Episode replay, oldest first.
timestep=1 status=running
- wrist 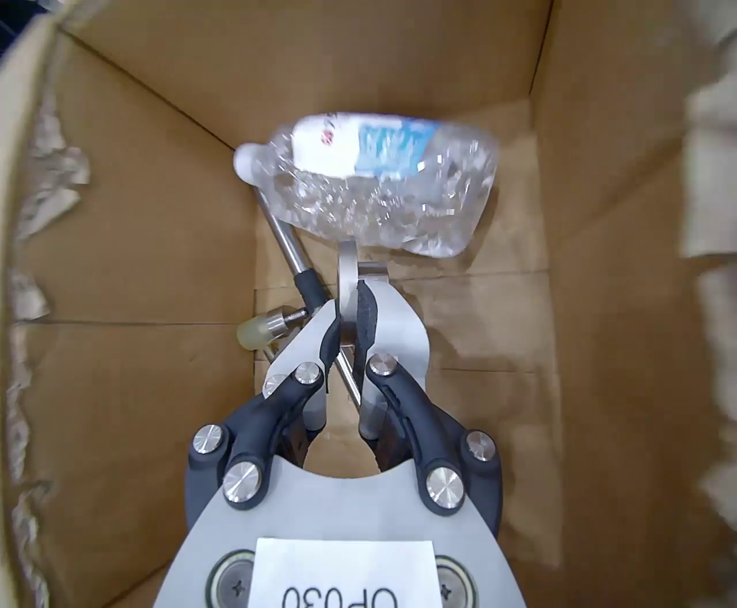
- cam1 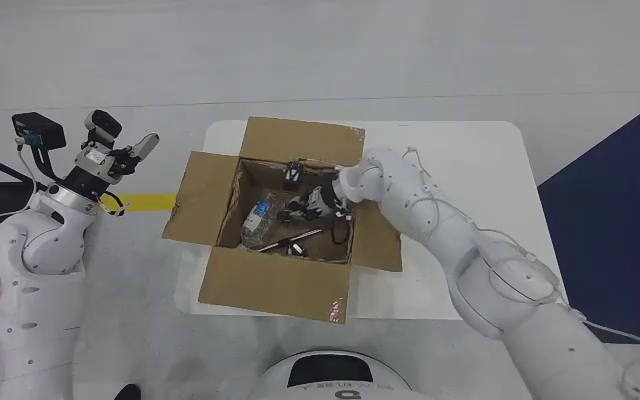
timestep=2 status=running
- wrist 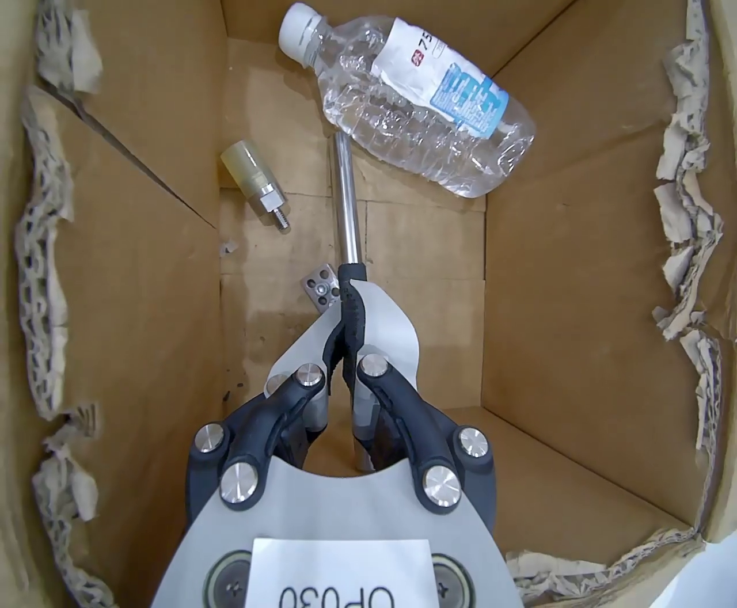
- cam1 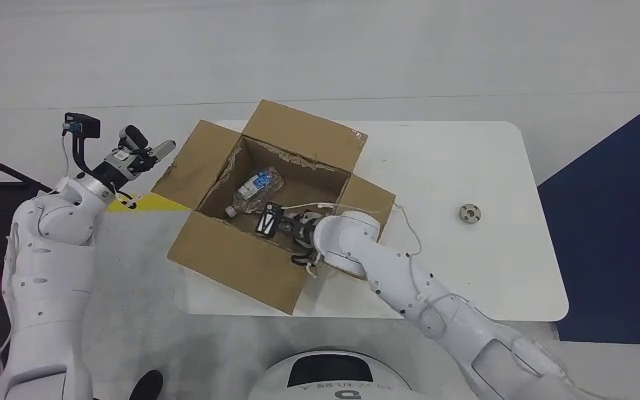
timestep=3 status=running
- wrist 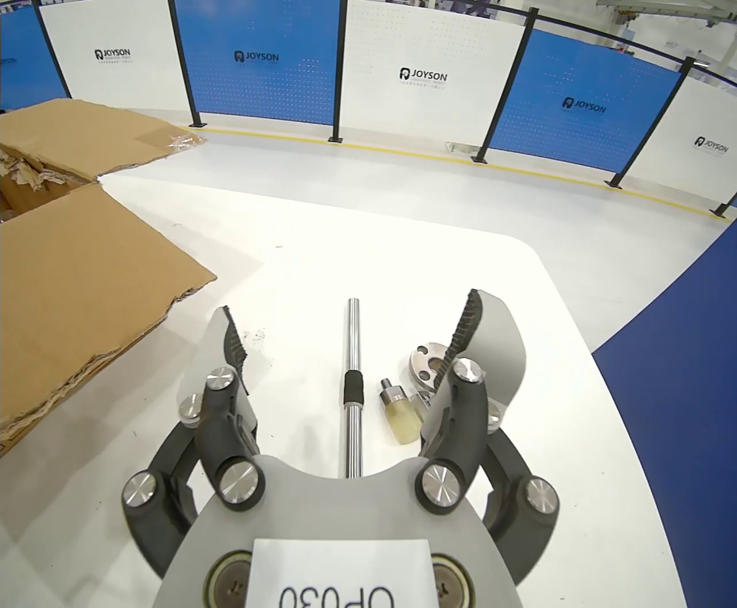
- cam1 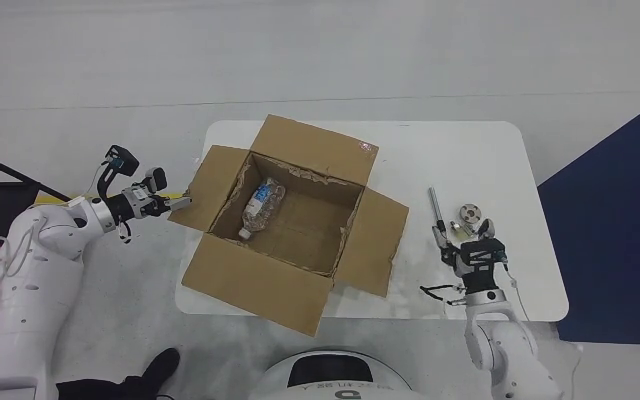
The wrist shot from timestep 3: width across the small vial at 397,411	0.026 m
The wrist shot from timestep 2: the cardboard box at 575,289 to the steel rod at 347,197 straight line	0.157 m
